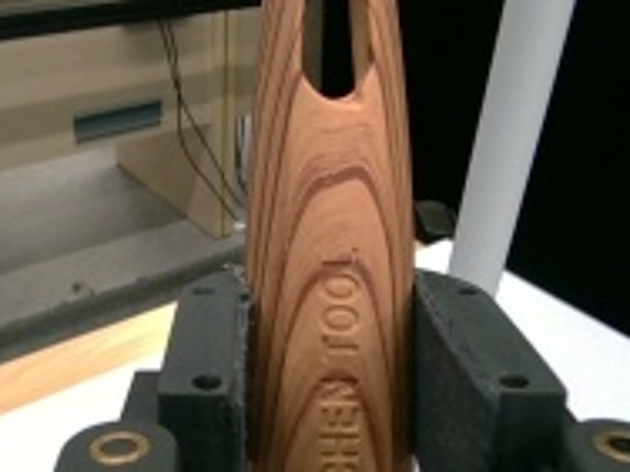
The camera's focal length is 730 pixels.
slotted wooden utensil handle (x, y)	(330, 306)
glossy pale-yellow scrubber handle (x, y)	Not in frame.
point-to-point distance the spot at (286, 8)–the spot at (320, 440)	6 centimetres.
